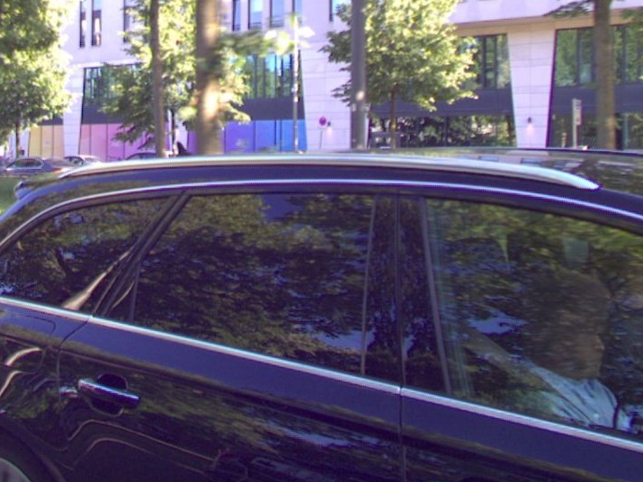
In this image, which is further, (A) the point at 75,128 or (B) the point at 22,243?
(A) the point at 75,128

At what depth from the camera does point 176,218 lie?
58.5ft

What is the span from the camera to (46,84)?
42007 mm

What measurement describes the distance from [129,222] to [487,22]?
93.2 ft

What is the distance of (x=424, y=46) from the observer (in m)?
30.3

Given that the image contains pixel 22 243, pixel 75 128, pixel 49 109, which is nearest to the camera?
pixel 22 243

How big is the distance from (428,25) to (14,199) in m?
15.2

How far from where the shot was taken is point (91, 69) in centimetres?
5679

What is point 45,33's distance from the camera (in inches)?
1046

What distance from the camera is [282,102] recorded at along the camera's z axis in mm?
49366

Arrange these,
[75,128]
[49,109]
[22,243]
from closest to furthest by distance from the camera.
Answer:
[22,243] → [49,109] → [75,128]

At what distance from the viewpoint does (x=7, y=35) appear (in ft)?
85.7

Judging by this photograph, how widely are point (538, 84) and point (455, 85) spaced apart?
11940 mm

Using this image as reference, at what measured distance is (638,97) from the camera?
132 feet

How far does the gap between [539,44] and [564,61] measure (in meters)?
1.31

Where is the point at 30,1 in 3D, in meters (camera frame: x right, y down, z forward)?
(-9.16, -7.30, 26.75)

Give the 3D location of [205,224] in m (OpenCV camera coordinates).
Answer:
(-2.22, -0.30, 17.09)

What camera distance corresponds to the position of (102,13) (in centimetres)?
5596

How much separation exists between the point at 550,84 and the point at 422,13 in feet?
45.1

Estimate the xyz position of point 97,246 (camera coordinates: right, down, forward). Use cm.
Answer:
(-314, 10, 1243)

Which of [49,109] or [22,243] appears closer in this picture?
[22,243]

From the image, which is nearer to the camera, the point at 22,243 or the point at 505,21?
the point at 22,243

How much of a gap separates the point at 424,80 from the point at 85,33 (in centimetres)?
3313
